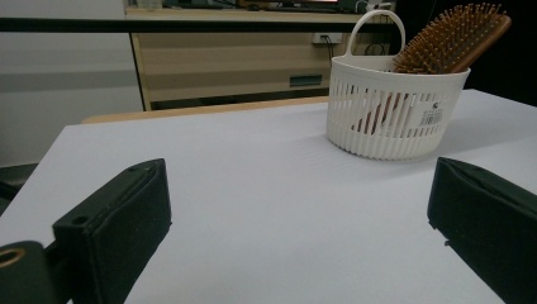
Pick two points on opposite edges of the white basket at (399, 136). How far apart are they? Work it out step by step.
Physical size ≈ 14.5 cm
Edges: (332, 65), (449, 115)
Apparent size = √((449 - 332)² + (115 - 65)²) = 127 px
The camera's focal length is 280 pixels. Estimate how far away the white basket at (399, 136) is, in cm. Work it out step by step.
Depth = focal length × physical size / apparent size = 280 × 14.5 / 127 = 32.0 cm
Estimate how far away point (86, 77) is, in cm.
120.3
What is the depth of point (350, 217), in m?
0.233
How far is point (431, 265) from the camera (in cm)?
19.0
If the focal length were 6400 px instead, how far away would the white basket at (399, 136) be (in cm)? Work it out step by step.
Depth = focal length × physical size / apparent size = 6400 × 14.5 / 127 = 730.7 cm
